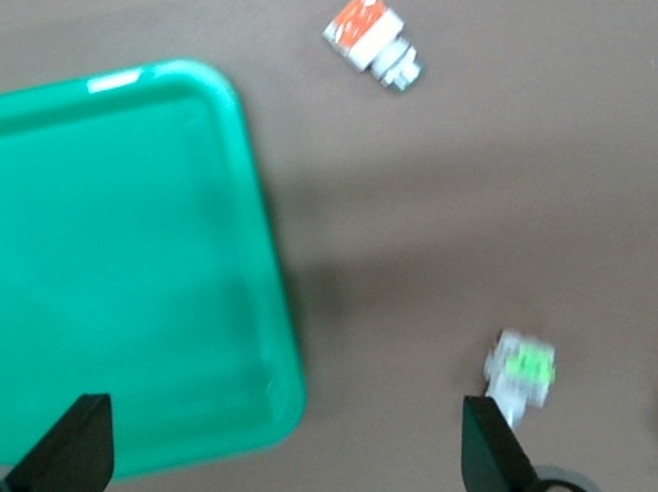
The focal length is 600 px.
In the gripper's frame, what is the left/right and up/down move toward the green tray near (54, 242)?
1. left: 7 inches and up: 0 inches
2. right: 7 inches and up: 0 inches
1
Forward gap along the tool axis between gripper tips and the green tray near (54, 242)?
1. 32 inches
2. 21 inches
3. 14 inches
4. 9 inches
4
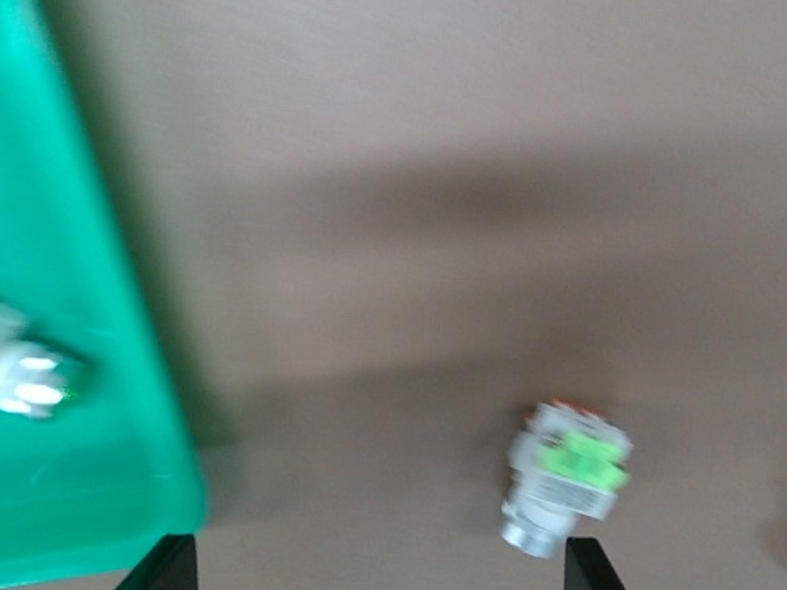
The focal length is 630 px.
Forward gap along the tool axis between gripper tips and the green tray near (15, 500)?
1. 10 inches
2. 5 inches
2
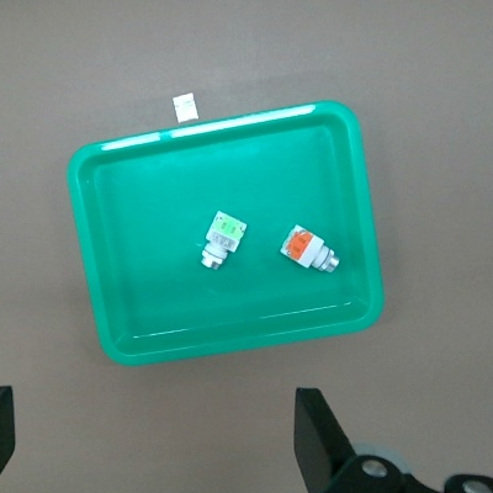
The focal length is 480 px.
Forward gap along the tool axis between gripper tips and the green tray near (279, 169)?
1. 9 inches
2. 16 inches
2
